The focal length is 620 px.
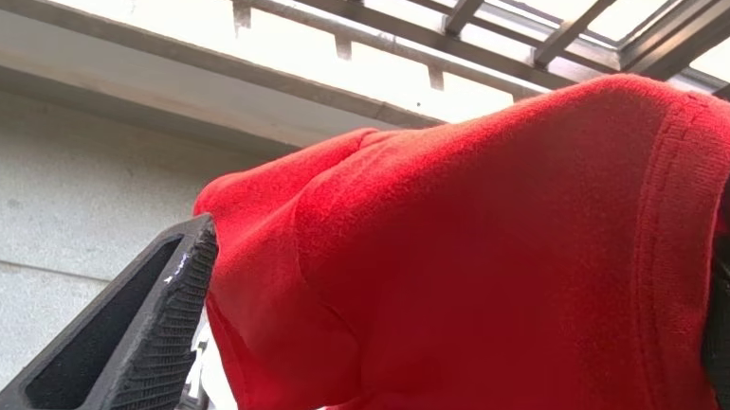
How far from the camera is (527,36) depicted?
82.8 cm

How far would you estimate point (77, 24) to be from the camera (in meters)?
0.676

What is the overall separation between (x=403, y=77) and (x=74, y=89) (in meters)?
0.418

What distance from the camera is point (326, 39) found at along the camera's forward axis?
2.576 feet

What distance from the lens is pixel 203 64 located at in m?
0.722

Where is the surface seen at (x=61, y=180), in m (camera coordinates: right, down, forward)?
(-0.402, -0.031, 0.843)

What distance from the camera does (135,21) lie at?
2.201 ft

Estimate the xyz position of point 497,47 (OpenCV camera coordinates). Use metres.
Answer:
(0.174, -0.204, 0.821)

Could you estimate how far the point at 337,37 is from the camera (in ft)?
2.617

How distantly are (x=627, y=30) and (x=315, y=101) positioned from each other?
45.2 centimetres

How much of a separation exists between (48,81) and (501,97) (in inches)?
22.90

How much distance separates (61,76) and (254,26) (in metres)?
0.255

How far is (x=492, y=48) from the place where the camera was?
2.672 ft

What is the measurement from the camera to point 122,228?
0.849 metres

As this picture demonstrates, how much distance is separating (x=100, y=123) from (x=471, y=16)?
51.6 centimetres

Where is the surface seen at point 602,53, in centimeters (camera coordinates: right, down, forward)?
(33.7, -21.4, 88.0)

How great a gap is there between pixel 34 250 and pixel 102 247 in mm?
81

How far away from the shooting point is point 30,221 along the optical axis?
82.1 centimetres
